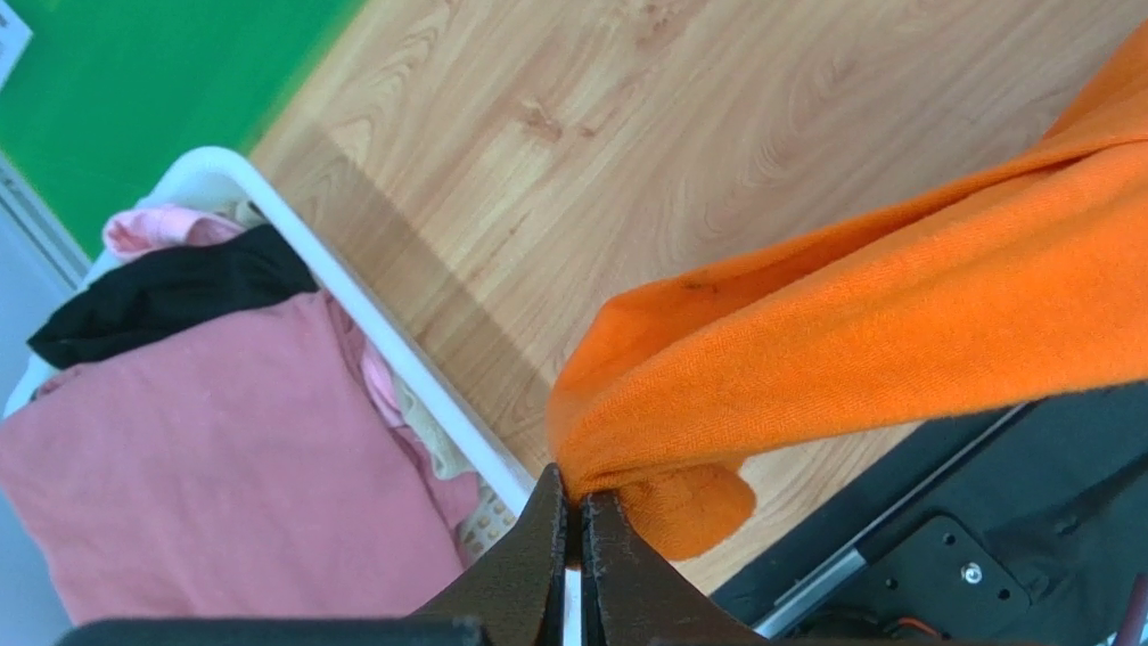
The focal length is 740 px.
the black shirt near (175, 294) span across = 4.5 centimetres
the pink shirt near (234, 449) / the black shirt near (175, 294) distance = 9.3 centimetres
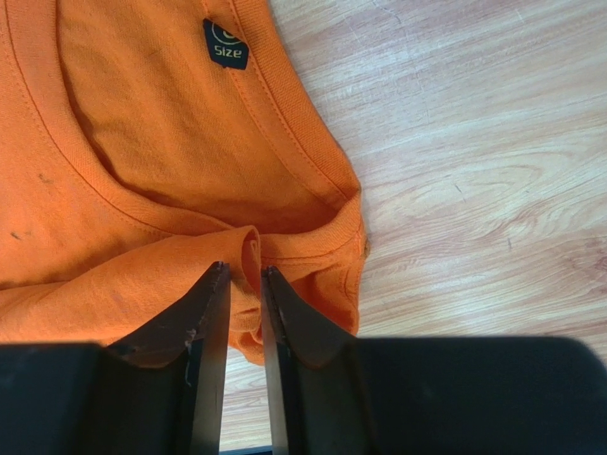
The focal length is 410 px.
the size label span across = 1.1 centimetres
